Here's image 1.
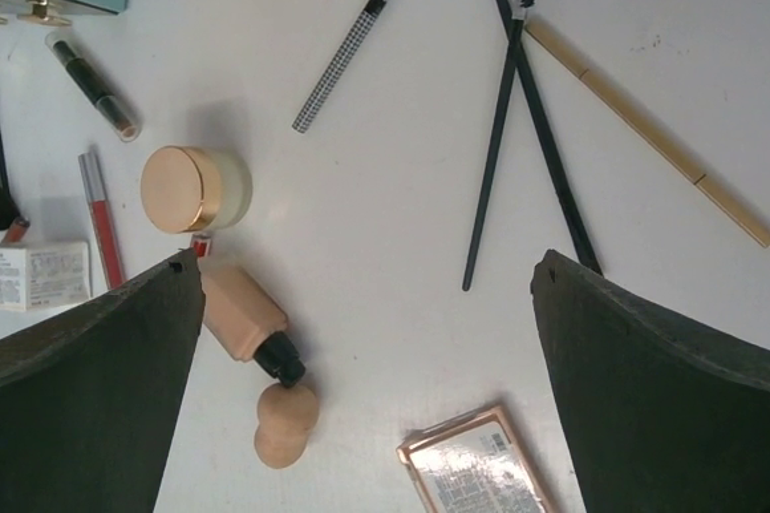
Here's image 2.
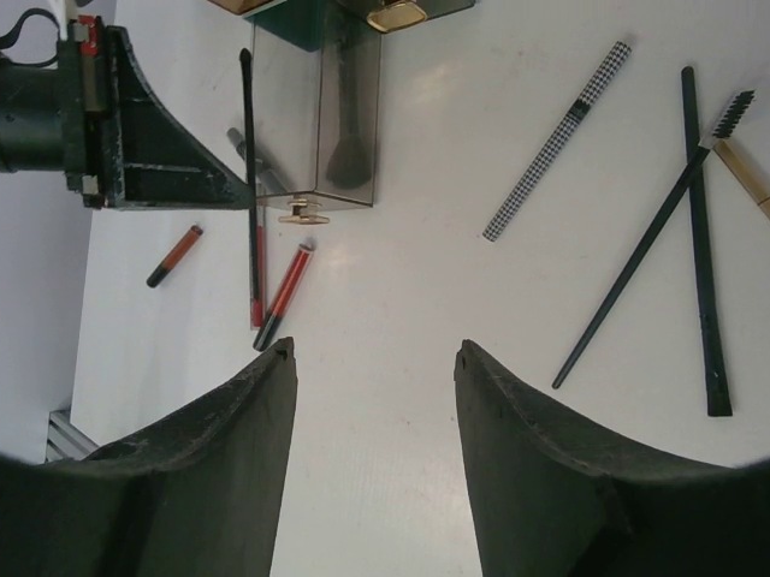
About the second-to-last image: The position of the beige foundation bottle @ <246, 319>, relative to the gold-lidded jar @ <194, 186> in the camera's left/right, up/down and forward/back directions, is 1.2 inches right, 3.2 inches down and 0.1 inches forward.
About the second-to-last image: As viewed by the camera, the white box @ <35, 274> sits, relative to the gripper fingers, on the left.
